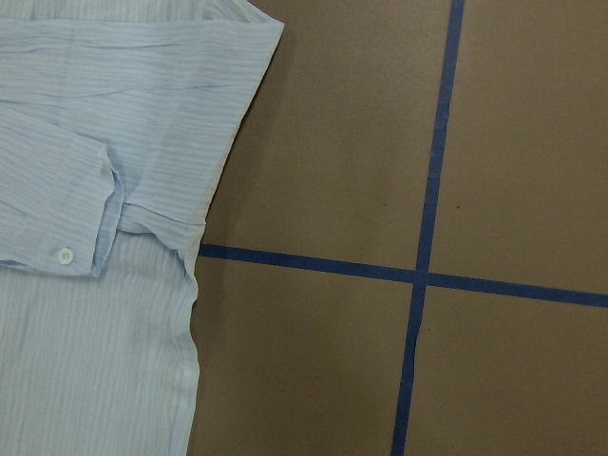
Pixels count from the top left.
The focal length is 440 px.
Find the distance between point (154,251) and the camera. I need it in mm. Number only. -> 330
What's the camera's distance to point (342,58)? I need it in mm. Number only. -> 332
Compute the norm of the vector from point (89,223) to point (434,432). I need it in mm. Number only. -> 301
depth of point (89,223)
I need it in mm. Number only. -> 333
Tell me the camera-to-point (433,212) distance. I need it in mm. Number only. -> 327
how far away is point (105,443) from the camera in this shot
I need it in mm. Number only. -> 332
